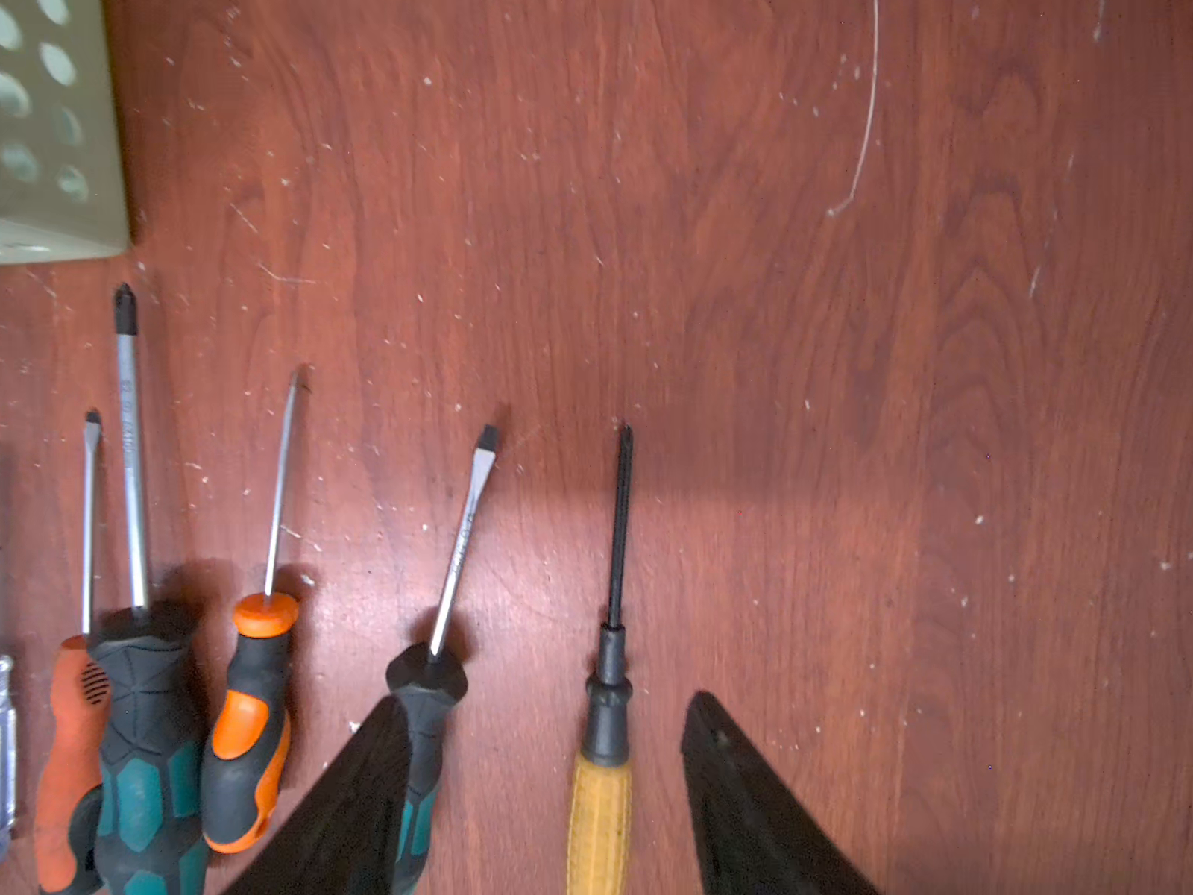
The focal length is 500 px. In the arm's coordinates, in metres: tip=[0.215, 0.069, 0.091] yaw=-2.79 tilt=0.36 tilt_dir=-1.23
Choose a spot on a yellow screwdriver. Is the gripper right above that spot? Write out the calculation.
Yellow screwdriver: pixel (597, 859)
Going straight down, the gripper lands at: (559, 569)
Error right in the image ≈ 0.014 m
Error up in the image ≈ -0.092 m
Image right, in the arm's axes = (cos(yaw), sin(yaw)) = (cos(-2.79), sin(-2.79)) = (-0.939, -0.344)
Image up, in the arm's axes = (-sin(yaw), cos(yaw)) = (0.344, -0.939)
Move = error right × image right + error up × image up = 0.014 × (-0.939, -0.344) + (-0.092) × (0.344, -0.939) = (-0.045, 0.082) m
Target = tip + move = (0.215, 0.069) + (-0.045, 0.082) = (0.170, 0.151) m
Length of the move = √((-0.045)² + 0.082²) = 0.094 m
Lined up (within 0.02 m)? 0.094 ≥ 0.02, so no
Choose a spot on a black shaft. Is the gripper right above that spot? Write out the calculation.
Black shaft: pixel (627, 433)
Going straight down, the gripper lands at: (559, 569)
Error right in the image ≈ 0.023 m
Error up in the image ≈ 0.046 m
Image right, in the arm's axes = (cos(yaw), sin(yaw)) = (cos(-2.79), sin(-2.79)) = (-0.939, -0.344)
Image up, in the arm's axes = (-sin(yaw), cos(yaw)) = (0.344, -0.939)
Move = error right × image right + error up × image up = 0.023 × (-0.939, -0.344) + 0.046 × (0.344, -0.939) = (-0.006, -0.051) m
Target = tip + move = (0.215, 0.069) + (-0.006, -0.051) = (0.209, 0.018) m
Length of the move = √((-0.006)² + (-0.051)²) = 0.051 m
Lined up (within 0.02 m)? 0.051 ≥ 0.02, so no
